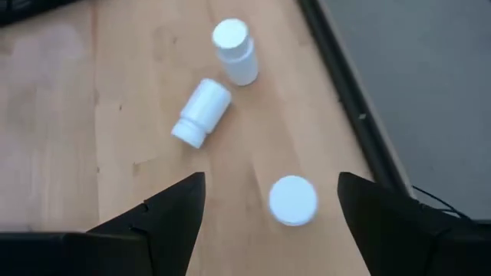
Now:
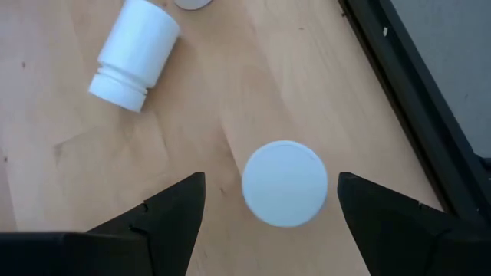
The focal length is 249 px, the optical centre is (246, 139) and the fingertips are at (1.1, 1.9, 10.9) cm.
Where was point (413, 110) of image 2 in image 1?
[375, 166]
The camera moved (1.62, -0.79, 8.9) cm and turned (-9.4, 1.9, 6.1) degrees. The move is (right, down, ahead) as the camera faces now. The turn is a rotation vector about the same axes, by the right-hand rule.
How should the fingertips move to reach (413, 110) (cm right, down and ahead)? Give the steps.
In image 1: (375, 166)
Lens distortion: small
Corrected for the turn = (375, 166) rotated by (9.4, -1.9, -6.1) degrees = (365, 112)
Parallax in x = 365 - 413 = -48 px
Pixels from centre = 365 - 246 = 119 px
Depth = (focal length * move right - pixels from centre * move ahead) / parallax = (249 * 1.62 - 119 * 8.9) / (-48) = (403.38 - 1059.1) / (-48) = -655.72 / (-48) = 13.7 cm
Right of the camera = (x - centre x) * depth / focal length = (413 - 246) * 13.7 / 249 = 9.2 cm
Down from the camera = (y - centre y) * depth / focal length = (110 - 139) * 13.7 / 249 = -1.6 cm
Offset = (right, down, depth) - fingertips = (9.2, -1.6, 13.7) - (1.1, 1.9, 10.9) = (8.1, -3.5, 2.8) cm
Between the fingers? no
